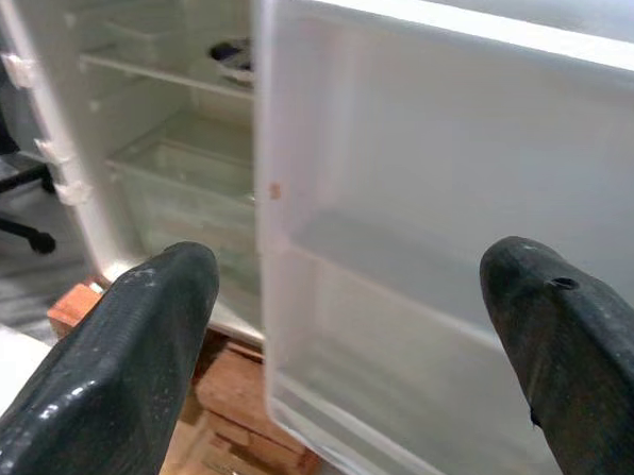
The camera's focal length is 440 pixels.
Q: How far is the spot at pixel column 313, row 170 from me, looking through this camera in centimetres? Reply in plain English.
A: Somewhere near 34.5 centimetres.
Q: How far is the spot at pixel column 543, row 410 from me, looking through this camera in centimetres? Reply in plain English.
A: Somewhere near 7.7 centimetres.
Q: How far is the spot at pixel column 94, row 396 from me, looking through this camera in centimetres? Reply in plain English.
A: Somewhere near 5.5 centimetres.
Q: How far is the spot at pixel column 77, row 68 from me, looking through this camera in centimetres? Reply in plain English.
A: Somewhere near 64.8 centimetres.
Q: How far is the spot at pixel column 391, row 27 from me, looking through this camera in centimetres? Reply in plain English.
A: Somewhere near 24.2 centimetres.
